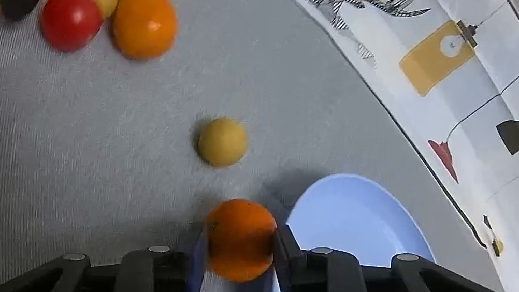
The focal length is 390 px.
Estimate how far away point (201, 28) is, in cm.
25.9
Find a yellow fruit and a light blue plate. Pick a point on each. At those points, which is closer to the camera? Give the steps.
Yellow fruit: at (223, 139), depth ~ 20.2 cm
Light blue plate: at (344, 212), depth ~ 25.1 cm
Comparison: 20.2 < 25.1
Closer to the camera: yellow fruit
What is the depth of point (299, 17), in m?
0.366
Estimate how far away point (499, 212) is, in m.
0.512
